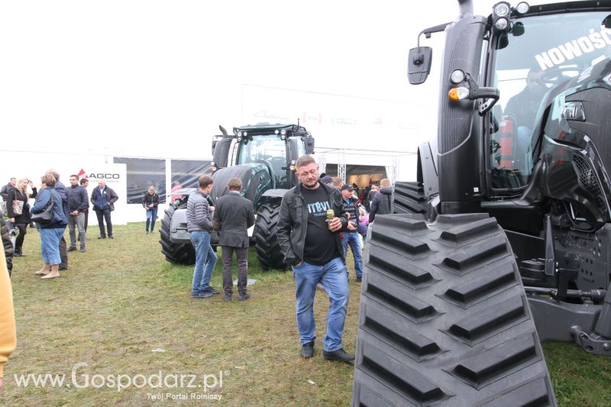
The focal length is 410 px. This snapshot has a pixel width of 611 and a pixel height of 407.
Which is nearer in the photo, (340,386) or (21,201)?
(340,386)

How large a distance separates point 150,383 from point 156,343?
95 centimetres

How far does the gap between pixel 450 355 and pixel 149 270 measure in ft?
25.7

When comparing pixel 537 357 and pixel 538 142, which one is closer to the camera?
pixel 537 357

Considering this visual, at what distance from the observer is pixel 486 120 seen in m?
2.64

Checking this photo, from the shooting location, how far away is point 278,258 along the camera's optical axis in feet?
24.0

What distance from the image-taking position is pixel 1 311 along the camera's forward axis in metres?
1.43

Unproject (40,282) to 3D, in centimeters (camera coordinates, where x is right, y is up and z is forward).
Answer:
(-472, -140, 734)

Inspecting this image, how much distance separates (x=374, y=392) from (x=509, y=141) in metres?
1.88

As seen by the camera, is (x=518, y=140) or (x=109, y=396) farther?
(x=109, y=396)

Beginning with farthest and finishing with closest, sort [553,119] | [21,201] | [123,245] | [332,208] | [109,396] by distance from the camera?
[123,245]
[21,201]
[332,208]
[109,396]
[553,119]

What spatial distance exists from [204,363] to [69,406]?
1.14 m

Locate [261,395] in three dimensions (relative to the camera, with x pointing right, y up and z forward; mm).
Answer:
(-356, -1552, 3340)

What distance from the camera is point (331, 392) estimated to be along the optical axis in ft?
11.2

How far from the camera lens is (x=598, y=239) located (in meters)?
1.97

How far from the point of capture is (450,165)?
98.7 inches

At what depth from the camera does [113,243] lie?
12234 mm

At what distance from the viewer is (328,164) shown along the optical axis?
70.3 ft

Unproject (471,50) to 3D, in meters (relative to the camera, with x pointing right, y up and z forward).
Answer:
(0.97, 0.90, 2.41)

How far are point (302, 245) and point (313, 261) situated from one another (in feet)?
0.65

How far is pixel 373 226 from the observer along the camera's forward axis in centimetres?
215

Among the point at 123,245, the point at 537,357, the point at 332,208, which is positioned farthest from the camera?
the point at 123,245

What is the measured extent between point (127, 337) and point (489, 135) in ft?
14.0
